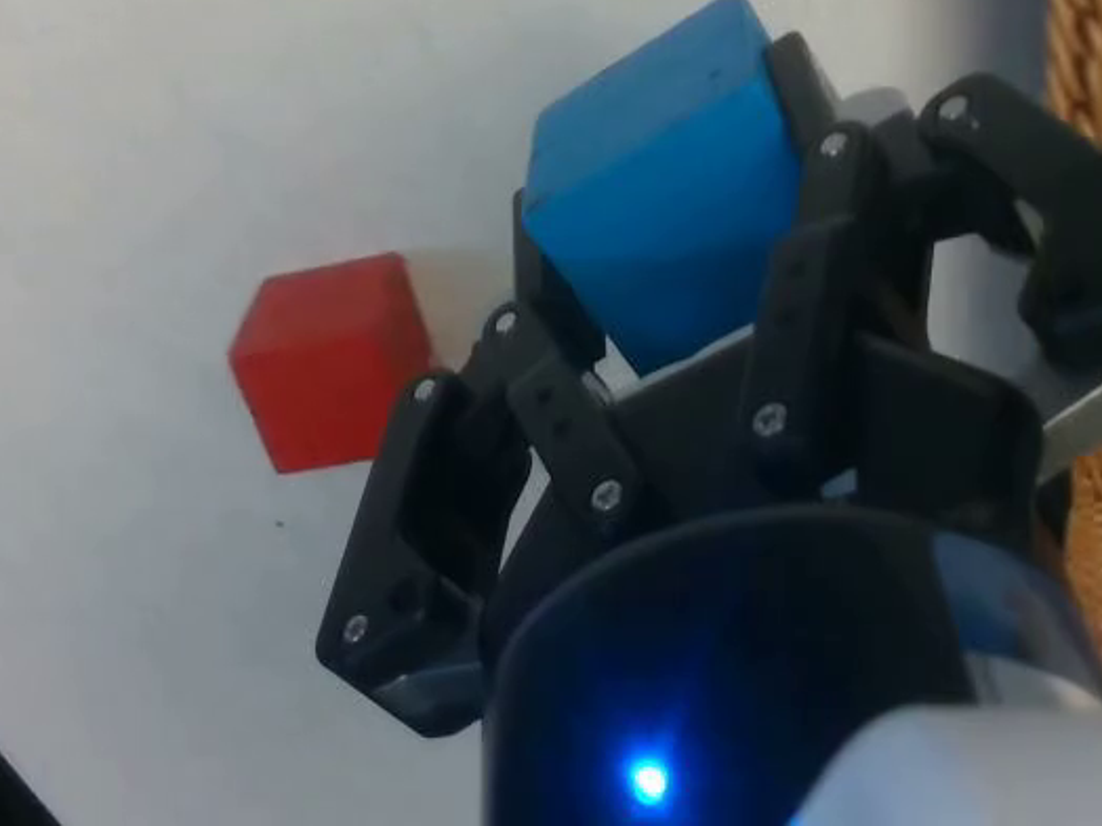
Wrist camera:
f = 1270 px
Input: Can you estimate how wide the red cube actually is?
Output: roughly 6.7 cm
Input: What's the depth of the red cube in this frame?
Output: roughly 38.4 cm
